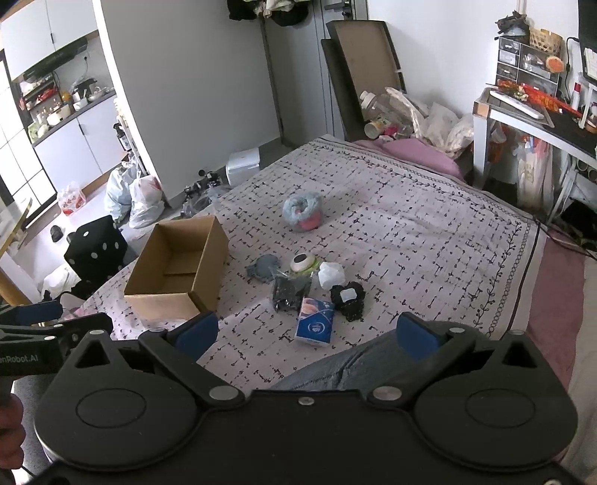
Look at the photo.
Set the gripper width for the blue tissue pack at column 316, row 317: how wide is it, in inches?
Roughly 2.0 inches
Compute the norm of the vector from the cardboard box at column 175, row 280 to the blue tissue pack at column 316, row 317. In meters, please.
Roughly 0.321 meters
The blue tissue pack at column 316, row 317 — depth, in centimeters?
Roughly 40.3 centimeters
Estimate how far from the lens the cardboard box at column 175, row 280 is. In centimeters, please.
Roughly 53.7 centimeters
